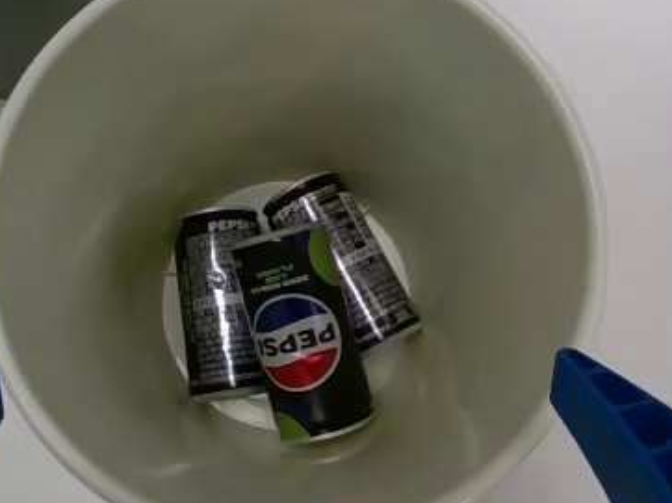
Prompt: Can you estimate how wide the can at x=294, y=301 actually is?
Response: Probably around 4.7 centimeters.

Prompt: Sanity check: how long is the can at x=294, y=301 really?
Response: Probably 10.7 centimeters.

